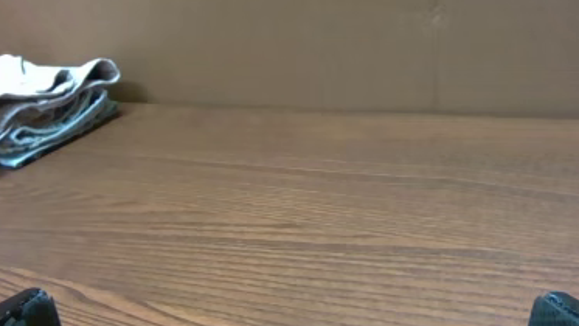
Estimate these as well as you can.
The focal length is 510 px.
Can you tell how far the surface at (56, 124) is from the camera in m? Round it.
0.68 metres

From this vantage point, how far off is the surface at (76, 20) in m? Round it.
0.78 metres

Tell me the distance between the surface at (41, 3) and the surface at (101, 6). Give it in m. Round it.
0.13 metres

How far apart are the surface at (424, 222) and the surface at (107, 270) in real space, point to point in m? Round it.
0.27 metres

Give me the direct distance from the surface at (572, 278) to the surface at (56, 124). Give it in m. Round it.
0.62 metres

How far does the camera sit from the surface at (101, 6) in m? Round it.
0.74 metres

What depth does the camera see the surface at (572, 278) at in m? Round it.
0.36 metres

